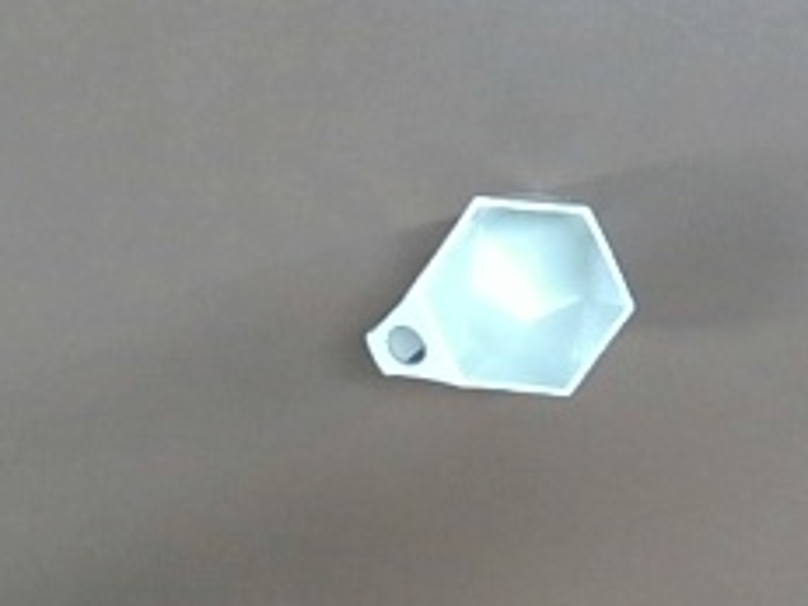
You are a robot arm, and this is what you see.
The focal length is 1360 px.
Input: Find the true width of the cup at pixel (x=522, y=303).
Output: 8.5 centimeters
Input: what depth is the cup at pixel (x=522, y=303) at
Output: 61.0 centimeters
